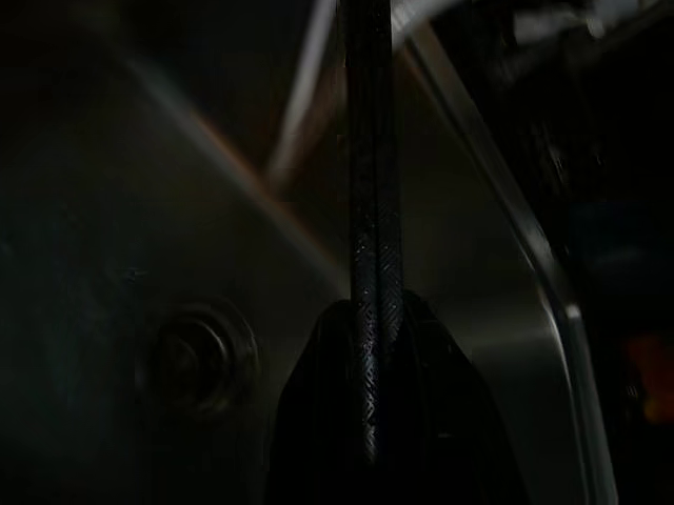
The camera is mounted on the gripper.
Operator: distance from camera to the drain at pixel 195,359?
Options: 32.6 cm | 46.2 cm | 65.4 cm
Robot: 32.6 cm
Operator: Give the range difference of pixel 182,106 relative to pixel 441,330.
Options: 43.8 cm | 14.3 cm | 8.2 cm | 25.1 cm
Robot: 25.1 cm
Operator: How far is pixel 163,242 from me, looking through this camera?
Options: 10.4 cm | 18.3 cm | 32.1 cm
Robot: 32.1 cm
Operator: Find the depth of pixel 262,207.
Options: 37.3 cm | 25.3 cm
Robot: 37.3 cm
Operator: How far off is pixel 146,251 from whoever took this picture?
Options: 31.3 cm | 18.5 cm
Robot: 31.3 cm
